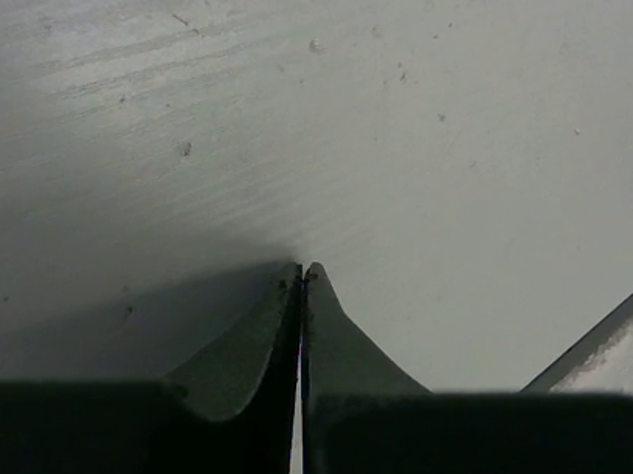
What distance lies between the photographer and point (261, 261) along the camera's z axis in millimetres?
144

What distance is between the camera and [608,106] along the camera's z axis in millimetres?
218

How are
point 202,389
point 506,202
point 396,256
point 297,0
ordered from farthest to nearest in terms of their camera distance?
point 506,202, point 396,256, point 297,0, point 202,389

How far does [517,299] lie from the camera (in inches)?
9.05

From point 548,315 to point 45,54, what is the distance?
0.218m

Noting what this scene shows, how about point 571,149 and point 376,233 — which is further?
point 571,149

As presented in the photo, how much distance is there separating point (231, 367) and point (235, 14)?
0.068 meters

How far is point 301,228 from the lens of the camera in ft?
0.484

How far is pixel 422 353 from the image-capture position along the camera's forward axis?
0.203 metres

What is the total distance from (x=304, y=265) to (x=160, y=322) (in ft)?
0.128

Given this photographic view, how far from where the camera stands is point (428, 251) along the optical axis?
184mm

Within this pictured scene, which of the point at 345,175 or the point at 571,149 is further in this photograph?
the point at 571,149

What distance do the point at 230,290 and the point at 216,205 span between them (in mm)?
22

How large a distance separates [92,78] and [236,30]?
0.030 meters

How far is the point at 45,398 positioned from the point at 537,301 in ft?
0.757

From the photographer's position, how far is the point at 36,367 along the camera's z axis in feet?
0.392

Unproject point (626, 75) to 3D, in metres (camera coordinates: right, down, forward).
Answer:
(0.115, -0.060, 0.218)

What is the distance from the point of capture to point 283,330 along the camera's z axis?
0.357 feet

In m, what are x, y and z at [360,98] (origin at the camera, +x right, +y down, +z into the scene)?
(0.011, -0.033, 0.143)

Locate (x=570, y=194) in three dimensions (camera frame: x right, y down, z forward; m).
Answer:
(0.096, -0.016, 0.225)

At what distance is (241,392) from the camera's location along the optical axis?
7.9 cm

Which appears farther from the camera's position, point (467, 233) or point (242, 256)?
point (467, 233)

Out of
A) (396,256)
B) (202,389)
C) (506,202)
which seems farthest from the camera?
(506,202)
